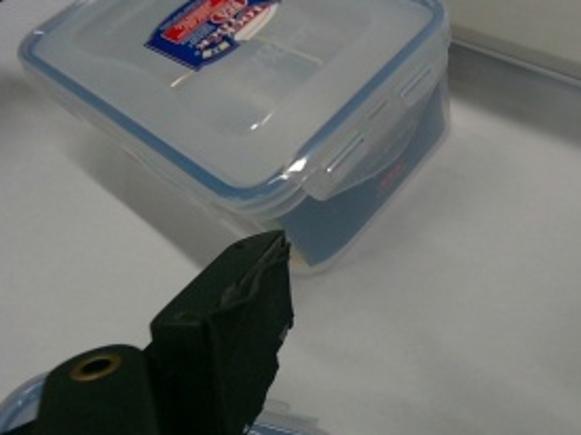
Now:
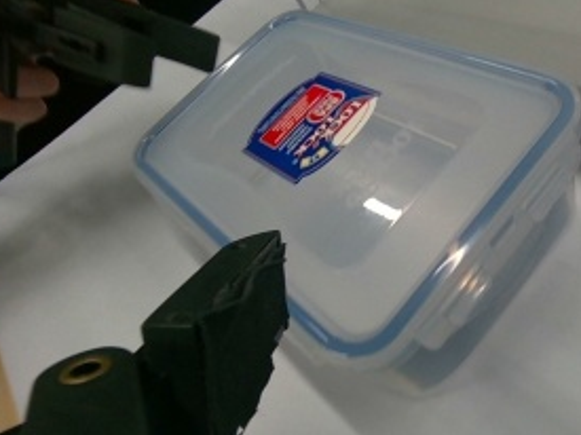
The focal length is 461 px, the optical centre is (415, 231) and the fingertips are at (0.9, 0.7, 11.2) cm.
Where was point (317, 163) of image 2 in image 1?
[218, 54]
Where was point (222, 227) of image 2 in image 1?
[121, 107]
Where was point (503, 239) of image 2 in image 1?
[380, 114]
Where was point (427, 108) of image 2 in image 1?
[320, 15]
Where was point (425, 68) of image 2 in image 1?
out of view
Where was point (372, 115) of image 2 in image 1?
[272, 18]
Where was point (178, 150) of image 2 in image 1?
[72, 46]
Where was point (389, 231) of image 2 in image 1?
[278, 108]
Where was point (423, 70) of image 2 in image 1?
out of view
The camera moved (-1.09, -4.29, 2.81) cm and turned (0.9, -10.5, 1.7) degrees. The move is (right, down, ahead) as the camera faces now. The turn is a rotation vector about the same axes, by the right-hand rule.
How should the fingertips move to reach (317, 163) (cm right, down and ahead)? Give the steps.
Same point in image 1: (218, 54)
Lens distortion: small
Without the rotation = (218, 54) rotated by (-0.9, 10.5, -1.7) degrees = (308, 77)
Shift in y = 77 - 163 = -86 px
Pixels from centre = 77 - 231 = -154 px
Depth = (focal length * move down - pixels from centre * move ahead) / shift = (461 * (-4.29) - (-154) * 2.81) / (-86) = (-1977.69 - (-432.74)) / (-86) = -1544.95 / (-86) = 18.0 cm
Right of the camera = (x - centre x) * depth / focal length = (317 - 415) * 18.0 / 461 = -3.8 cm
Down from the camera = (y - centre y) * depth / focal length = (163 - 231) * 18.0 / 461 = -2.7 cm
From the fingertips = (right, down, depth) - fingertips = (-3.8, -2.7, 18.0) - (0.9, 0.7, 11.2) = (-4.7, -3.4, 6.8) cm
Between the fingers? no
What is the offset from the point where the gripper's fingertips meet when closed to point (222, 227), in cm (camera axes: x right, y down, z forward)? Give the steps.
Same point in image 1: (121, 107)
Lens distortion: small
Without the rotation = (121, 107) rotated by (-0.9, 10.5, -1.7) degrees = (226, 132)
Shift in y = 132 - 227 = -95 px
Pixels from centre = 132 - 231 = -99 px
Depth = (focal length * move down - pixels from centre * move ahead) / shift = (461 * (-4.29) - (-99) * 2.81) / (-95) = (-1977.69 - (-278.19)) / (-95) = -1699.5 / (-95) = 17.9 cm
Right of the camera = (x - centre x) * depth / focal length = (222 - 415) * 17.9 / 461 = -7.5 cm
Down from the camera = (y - centre y) * depth / focal length = (227 - 231) * 17.9 / 461 = -0.2 cm
From the fingertips = (right, down, depth) - fingertips = (-7.5, -0.2, 17.9) - (0.9, 0.7, 11.2) = (-8.4, -0.9, 6.7) cm
Between the fingers? no
